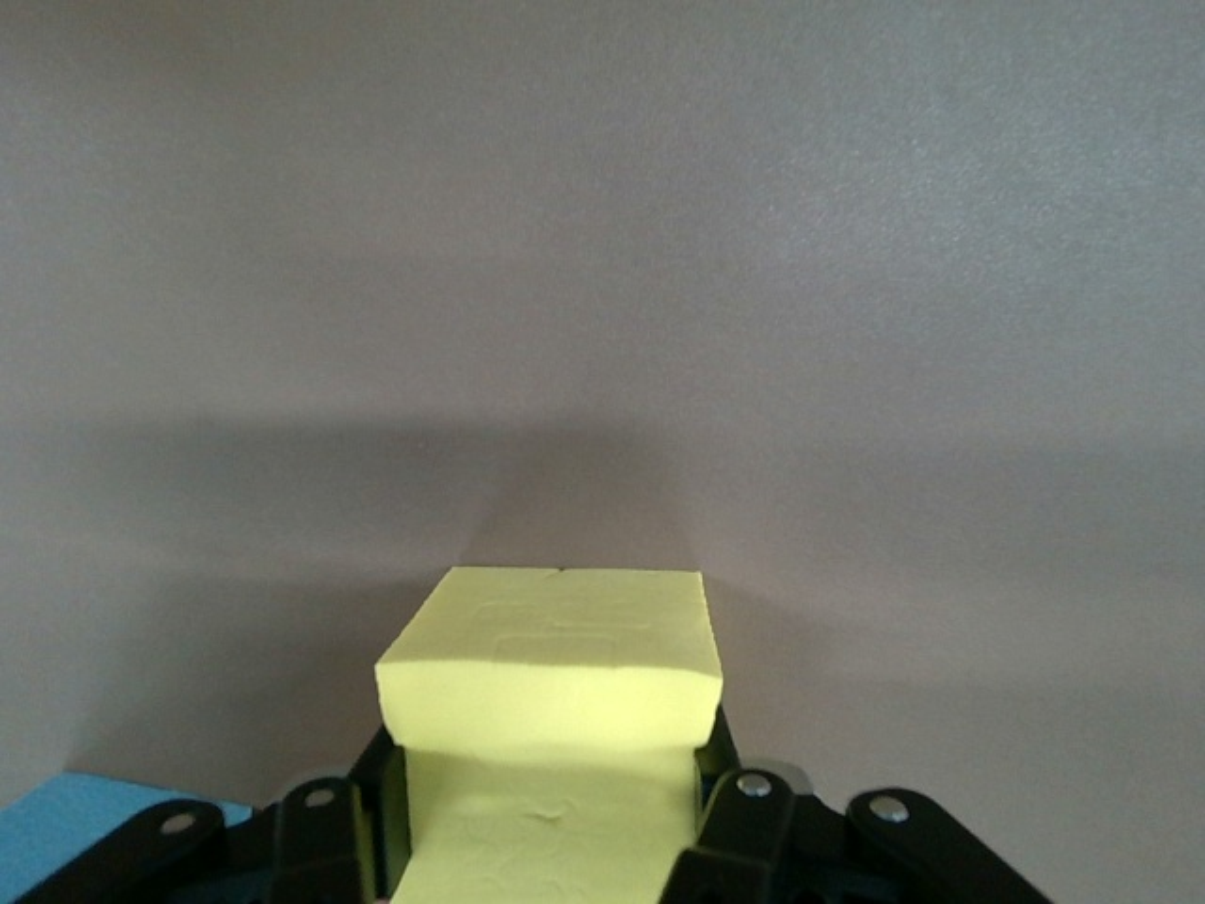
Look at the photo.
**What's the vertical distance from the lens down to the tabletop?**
~6.8 in

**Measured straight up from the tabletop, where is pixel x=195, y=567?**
~0.0 in

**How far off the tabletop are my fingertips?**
~0.9 in

